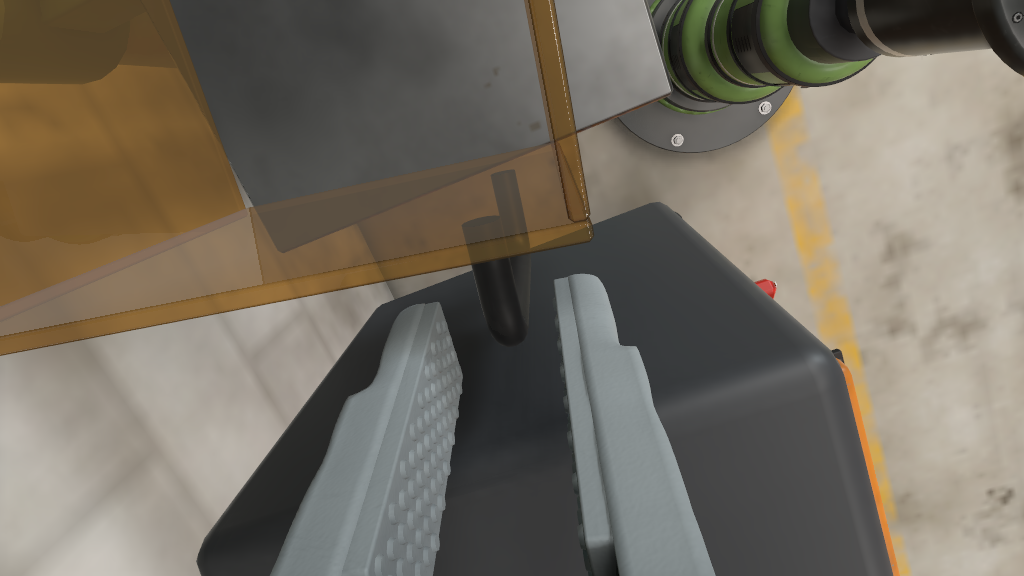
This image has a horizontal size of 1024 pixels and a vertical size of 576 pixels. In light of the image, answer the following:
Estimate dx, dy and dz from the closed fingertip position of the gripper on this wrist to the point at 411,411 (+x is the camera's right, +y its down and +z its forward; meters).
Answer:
(-0.016, 0.017, -0.050)

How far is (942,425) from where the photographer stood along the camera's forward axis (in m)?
1.446

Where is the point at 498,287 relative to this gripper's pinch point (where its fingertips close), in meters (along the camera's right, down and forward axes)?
(-0.002, -0.004, -0.005)

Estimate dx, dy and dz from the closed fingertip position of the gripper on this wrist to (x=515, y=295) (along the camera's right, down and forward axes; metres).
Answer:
(0.002, -0.002, -0.001)

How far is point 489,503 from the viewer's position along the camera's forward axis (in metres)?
0.157

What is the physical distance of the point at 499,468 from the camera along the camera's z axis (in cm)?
15.6

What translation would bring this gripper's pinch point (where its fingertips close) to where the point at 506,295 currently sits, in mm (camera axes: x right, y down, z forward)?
(0, -2, -3)

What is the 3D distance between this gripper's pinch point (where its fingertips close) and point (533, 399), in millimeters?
43

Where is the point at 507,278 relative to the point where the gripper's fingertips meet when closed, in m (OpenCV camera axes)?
(0.000, -0.006, -0.004)

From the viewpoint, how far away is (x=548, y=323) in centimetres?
22.7

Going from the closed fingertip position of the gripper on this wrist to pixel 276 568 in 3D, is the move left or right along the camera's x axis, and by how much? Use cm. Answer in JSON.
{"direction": "left", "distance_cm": 2.8}

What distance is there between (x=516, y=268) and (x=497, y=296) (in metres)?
0.058

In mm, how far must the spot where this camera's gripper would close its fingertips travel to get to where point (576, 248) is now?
169

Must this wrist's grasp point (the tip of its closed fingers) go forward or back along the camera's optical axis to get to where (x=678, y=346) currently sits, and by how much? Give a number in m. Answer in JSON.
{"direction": "forward", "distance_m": 0.024}

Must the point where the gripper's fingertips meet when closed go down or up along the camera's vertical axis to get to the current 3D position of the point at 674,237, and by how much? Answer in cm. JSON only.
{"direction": "up", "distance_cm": 2.7}

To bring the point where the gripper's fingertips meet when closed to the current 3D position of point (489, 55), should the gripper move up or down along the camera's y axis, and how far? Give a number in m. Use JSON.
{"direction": "up", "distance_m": 0.148}

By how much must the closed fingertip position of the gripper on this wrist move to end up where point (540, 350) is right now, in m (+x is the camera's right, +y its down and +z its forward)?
(0.012, 0.019, 0.060)

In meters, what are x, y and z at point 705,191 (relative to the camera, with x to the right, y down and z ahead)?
(0.438, -0.218, 1.279)

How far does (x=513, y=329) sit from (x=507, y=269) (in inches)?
0.65
